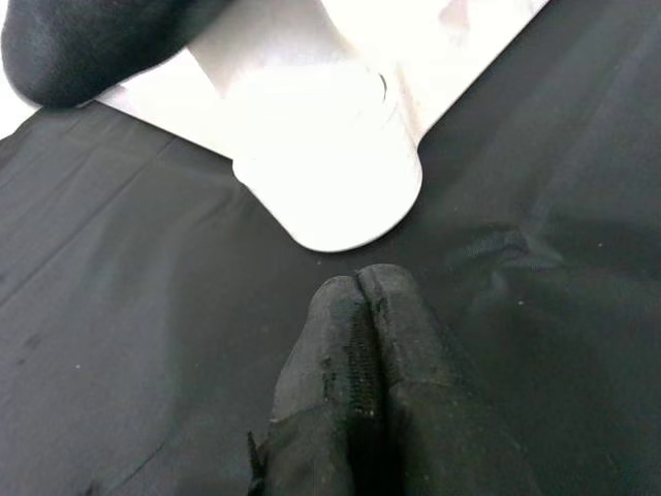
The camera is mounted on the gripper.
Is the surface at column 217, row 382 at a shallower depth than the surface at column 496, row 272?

no

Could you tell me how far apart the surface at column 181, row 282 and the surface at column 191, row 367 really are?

Roughly 4.7 centimetres in a straight line.

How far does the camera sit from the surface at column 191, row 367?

Its depth is about 16.5 centimetres.

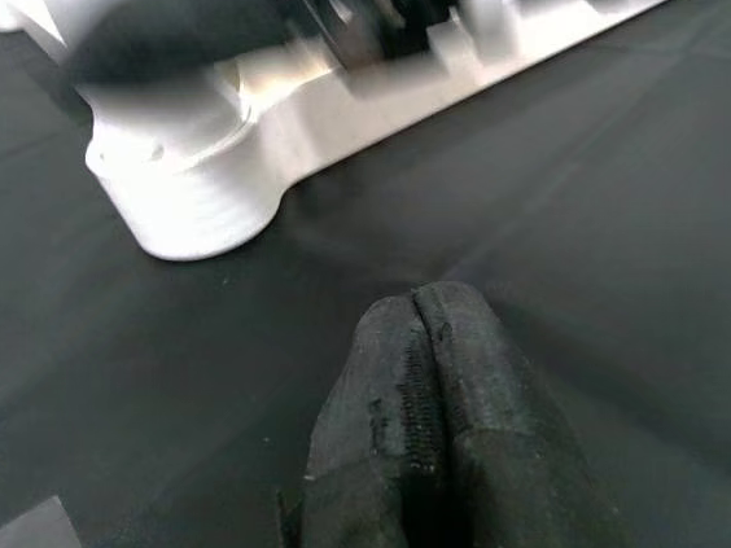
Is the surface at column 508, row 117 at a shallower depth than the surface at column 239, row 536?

no

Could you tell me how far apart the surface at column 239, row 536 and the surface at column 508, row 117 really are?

Roughly 23.6 centimetres in a straight line.

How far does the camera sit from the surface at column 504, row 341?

Its depth is about 7.3 centimetres.

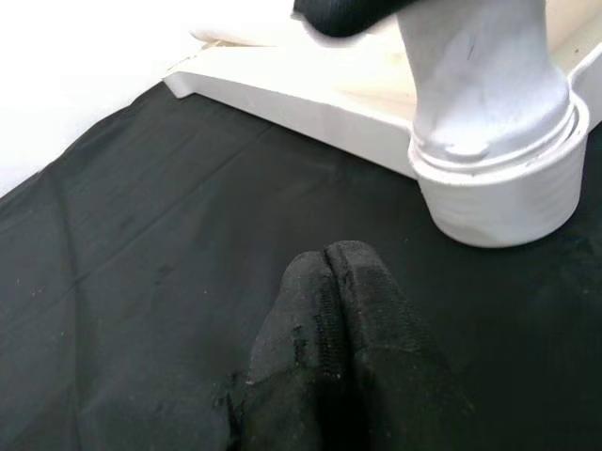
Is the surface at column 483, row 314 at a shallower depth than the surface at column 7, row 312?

yes

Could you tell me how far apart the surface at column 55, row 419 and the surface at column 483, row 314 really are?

Roughly 23.4 centimetres in a straight line.

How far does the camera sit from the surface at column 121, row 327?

Its depth is about 24.6 centimetres.

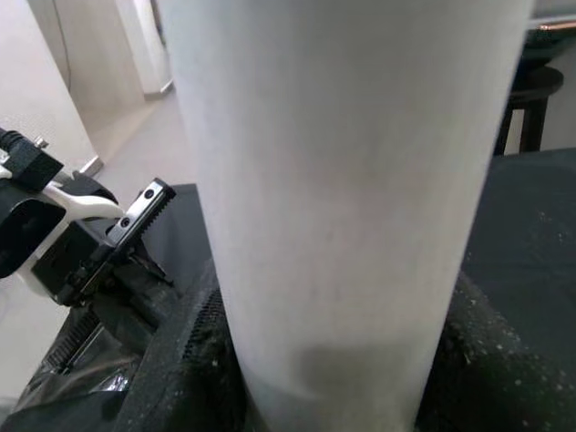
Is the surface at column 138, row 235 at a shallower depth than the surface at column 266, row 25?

no

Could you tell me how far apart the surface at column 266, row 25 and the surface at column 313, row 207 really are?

Roughly 2.2 centimetres in a straight line.

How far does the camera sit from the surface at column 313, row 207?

Its depth is about 4.8 centimetres.

